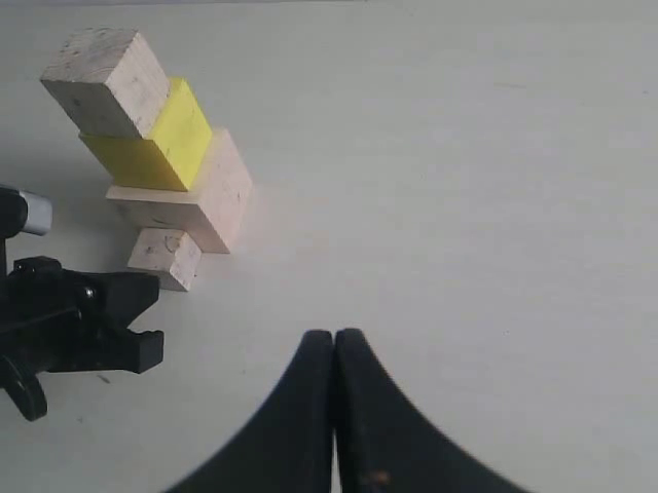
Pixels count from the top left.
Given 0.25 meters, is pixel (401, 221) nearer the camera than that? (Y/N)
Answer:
N
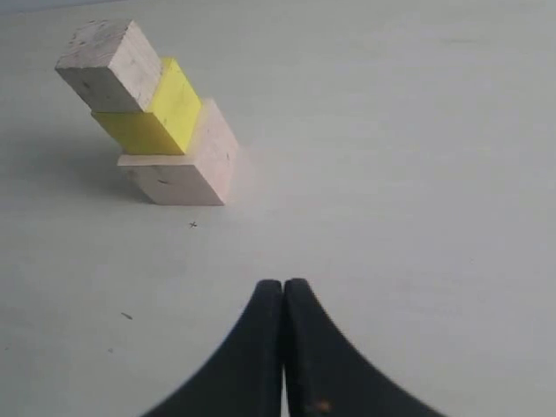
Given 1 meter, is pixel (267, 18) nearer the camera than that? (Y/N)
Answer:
Y
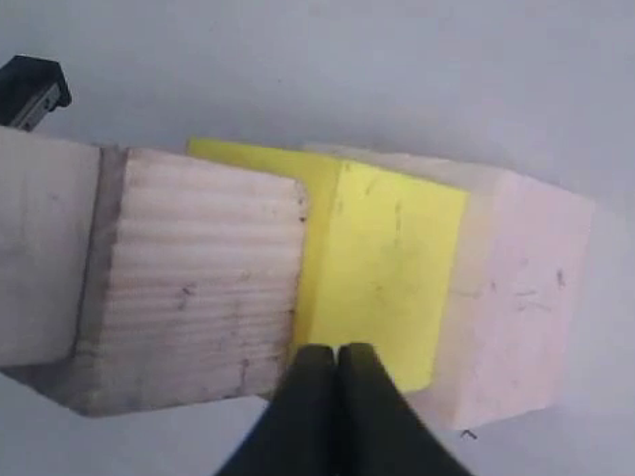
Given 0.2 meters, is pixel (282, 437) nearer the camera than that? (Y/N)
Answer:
Y
